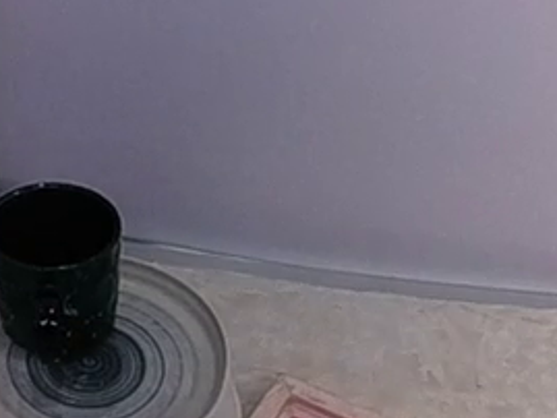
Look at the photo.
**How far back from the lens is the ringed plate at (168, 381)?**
47.2 centimeters.

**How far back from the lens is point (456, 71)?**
51.6 centimeters.

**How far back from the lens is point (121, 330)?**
50.2 centimeters.

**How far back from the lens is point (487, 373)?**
53.4 centimeters.

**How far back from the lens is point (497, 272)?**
62.8 centimeters.

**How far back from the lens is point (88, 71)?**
52.7 centimeters.

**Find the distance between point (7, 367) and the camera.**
It's about 45.6 centimeters away.

